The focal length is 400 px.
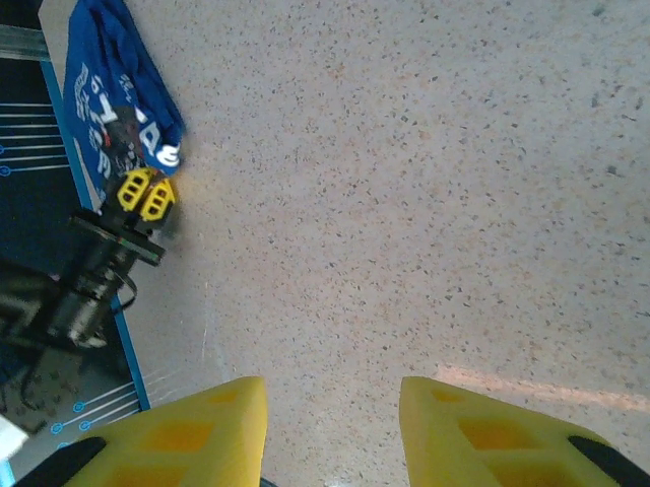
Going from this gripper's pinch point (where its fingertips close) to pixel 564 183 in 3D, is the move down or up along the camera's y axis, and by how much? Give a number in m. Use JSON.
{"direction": "up", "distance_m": 0.066}

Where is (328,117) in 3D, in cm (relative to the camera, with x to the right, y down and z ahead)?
(0.1, -9.2, 28.0)

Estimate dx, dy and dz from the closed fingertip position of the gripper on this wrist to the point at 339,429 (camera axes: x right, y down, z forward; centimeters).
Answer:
(1.0, 12.8, 25.9)

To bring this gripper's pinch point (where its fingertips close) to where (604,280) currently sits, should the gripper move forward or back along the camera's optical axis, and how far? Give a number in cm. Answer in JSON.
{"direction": "forward", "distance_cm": 9.6}

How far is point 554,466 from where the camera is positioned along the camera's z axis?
0.057m

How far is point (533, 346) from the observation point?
21.9 cm

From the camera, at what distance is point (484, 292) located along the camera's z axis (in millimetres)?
231

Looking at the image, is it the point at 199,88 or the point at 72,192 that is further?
the point at 72,192

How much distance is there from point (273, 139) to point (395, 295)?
6.26 inches

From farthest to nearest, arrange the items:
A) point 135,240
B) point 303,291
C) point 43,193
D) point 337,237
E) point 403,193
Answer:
point 43,193 → point 135,240 → point 303,291 → point 337,237 → point 403,193

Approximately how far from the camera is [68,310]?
38.0cm

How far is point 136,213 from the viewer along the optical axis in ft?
1.351

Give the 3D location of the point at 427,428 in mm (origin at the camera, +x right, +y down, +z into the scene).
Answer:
(18, 32, 71)

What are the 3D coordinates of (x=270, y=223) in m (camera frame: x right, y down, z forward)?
(-0.049, -0.021, 0.352)

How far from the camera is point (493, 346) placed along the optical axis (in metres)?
0.235

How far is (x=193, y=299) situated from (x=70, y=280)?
13.8 centimetres

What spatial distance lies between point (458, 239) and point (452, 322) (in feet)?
0.176

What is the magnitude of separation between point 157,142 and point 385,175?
0.256 m

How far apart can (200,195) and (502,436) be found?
0.398 m

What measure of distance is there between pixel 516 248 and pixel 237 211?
0.836ft

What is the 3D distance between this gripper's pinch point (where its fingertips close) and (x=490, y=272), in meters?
0.163

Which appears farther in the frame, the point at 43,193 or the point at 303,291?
the point at 43,193

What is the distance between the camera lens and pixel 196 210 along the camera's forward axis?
1.424ft

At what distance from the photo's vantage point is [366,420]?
0.326 metres

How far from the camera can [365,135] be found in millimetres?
263

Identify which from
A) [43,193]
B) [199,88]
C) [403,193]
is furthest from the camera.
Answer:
[43,193]

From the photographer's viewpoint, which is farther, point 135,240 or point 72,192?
point 72,192
